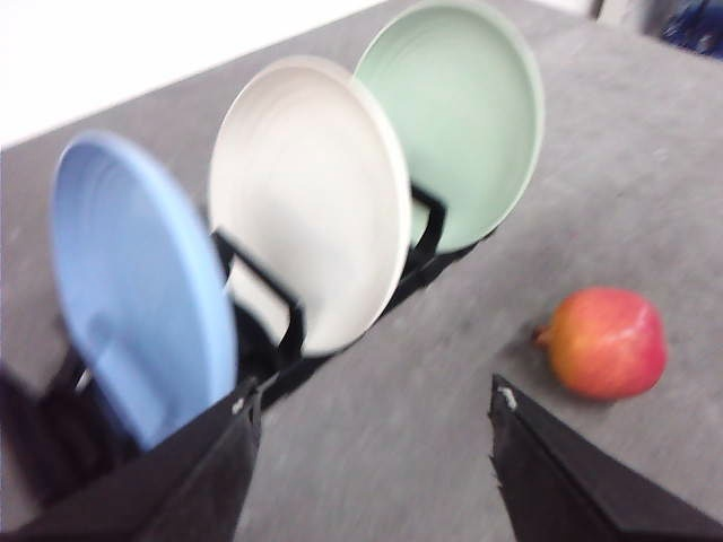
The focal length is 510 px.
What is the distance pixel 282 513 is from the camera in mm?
339

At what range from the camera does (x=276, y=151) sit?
0.402 metres

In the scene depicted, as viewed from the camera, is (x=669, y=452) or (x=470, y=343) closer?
(x=669, y=452)

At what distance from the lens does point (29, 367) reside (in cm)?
41.1

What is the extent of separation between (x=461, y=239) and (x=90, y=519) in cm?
40.3

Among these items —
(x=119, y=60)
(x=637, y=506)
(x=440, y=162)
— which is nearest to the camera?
(x=637, y=506)

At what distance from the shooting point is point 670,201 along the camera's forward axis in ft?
1.838

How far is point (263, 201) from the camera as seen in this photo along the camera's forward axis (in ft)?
1.371

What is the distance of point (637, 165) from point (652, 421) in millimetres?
340

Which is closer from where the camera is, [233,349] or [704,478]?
[233,349]

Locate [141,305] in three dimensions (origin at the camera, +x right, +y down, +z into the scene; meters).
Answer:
(-0.161, 0.024, 0.353)

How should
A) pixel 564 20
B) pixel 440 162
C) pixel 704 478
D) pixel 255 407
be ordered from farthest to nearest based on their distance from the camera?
1. pixel 564 20
2. pixel 440 162
3. pixel 704 478
4. pixel 255 407

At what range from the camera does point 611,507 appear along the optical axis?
0.075m

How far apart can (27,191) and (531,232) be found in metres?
0.541

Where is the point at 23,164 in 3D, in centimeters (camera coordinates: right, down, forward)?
(-40.7, -12.2, 59.3)

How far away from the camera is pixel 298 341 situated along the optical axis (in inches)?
15.25

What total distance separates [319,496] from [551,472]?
292 millimetres

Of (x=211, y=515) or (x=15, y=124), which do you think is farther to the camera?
(x=15, y=124)

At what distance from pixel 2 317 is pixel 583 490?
0.510 meters

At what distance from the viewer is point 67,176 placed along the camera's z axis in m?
0.336

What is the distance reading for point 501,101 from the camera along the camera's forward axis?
16.62 inches

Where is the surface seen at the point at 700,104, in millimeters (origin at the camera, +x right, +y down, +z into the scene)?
(442, -226, 701)

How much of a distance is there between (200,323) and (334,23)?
74.1 cm
